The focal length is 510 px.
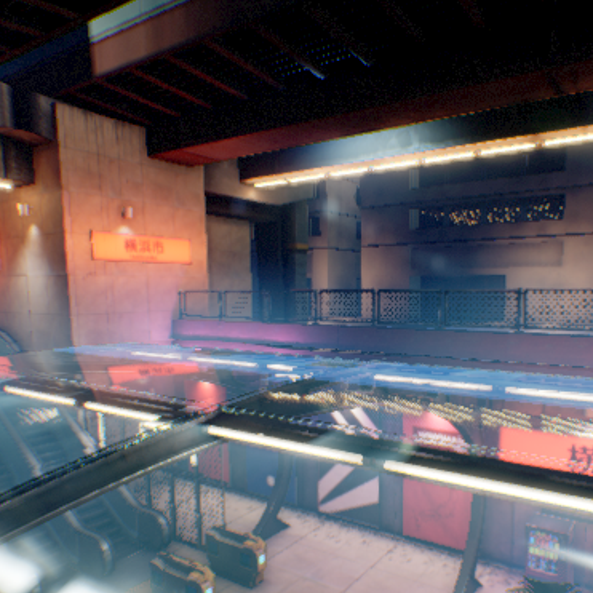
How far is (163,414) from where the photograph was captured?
6849mm

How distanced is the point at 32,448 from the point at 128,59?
42.4 ft

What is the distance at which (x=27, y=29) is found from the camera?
15600mm

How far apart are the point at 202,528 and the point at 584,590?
1167 centimetres

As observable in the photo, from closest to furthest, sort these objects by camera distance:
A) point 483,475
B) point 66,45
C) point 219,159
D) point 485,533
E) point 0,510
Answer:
point 483,475 → point 0,510 → point 485,533 → point 66,45 → point 219,159

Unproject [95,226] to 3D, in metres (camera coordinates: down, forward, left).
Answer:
(-2.52, 21.20, 7.39)

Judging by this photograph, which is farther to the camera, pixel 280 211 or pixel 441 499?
pixel 280 211

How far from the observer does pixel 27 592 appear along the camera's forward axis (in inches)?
542

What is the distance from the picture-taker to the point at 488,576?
1363 cm

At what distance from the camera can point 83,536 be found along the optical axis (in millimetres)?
15810

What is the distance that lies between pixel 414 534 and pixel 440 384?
409 inches

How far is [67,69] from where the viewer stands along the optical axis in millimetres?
19935

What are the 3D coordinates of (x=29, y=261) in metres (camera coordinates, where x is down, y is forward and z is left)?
(-1.22, 22.22, 10.21)

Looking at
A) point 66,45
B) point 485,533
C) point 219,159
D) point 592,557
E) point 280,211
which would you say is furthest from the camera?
point 280,211

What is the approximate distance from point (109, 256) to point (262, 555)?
13.0 m

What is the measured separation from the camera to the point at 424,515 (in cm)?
1557

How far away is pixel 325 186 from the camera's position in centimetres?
4337

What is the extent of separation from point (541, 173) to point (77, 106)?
27234 mm

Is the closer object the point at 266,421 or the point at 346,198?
the point at 266,421

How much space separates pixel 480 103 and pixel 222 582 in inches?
627

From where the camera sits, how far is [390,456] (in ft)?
15.3

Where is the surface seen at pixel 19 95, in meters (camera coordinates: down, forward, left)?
(-6.75, 20.04, 9.21)

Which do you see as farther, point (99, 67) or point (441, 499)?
point (99, 67)
